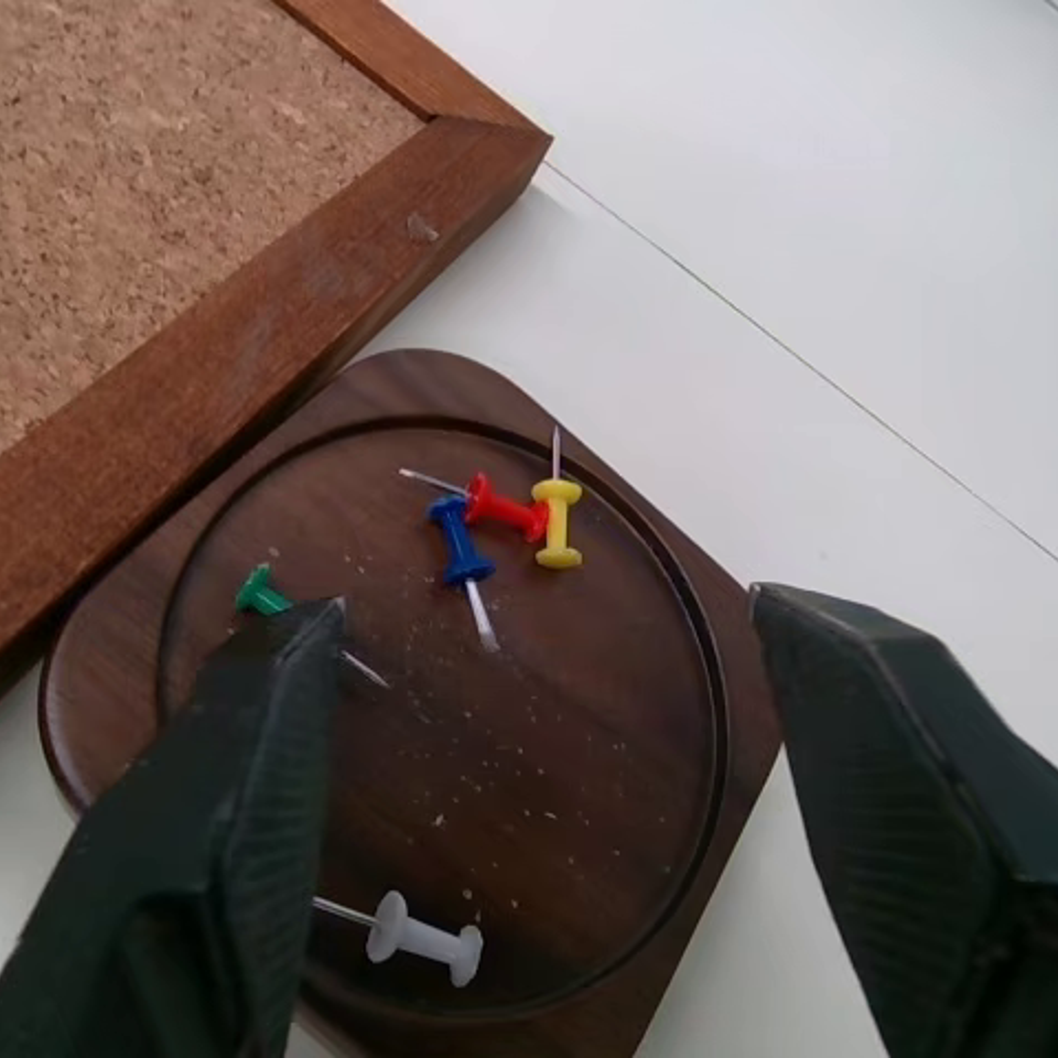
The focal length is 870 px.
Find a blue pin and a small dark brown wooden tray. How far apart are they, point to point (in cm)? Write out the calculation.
Blue pin: pixel (466, 567), depth: about 12.9 cm
Small dark brown wooden tray: pixel (554, 792), depth: about 12.2 cm
Gap across the image: about 3.3 cm
Depth gap = 12.9 - 12.2 = 0.7 cm
Distance = sqrt(gap across the image^2 + depth gap^2) = sqrt(3.3^2 + 0.7^2) = 3.4 cm
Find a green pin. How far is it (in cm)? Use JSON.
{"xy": [254, 596], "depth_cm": 11.5}
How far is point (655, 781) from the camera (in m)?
0.13
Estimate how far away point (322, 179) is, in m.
0.15
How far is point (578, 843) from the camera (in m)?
0.12
